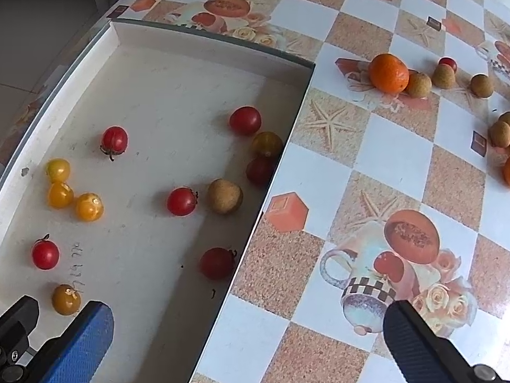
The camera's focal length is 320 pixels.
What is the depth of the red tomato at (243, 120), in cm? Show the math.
True size ≈ 2.5 cm
Edges: (229, 120), (261, 120)
Size in the image = 261 − 229 = 32 px
Distance = focal length × true size / size in the image = 320 × 2.5 / 32 = 25.0 cm
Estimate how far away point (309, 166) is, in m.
0.251
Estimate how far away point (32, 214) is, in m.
0.237
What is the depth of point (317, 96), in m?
0.271
